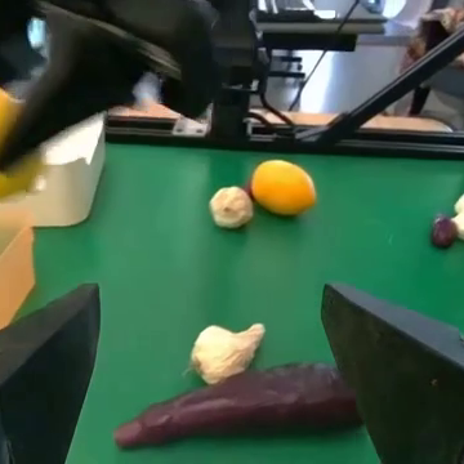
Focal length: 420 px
(1) Suppose someone insists the round orange fruit located at 282,188 is not farther from the camera than the long purple eggplant located at 289,398. Are they right or wrong?
Options: right | wrong
Solution: wrong
(2) If the rule is 'grab the round orange fruit located at 282,188 unless it is closer to the camera than the garlic bulb located at 223,353', should the round orange fruit located at 282,188 be grabbed?
Options: yes | no
Solution: yes
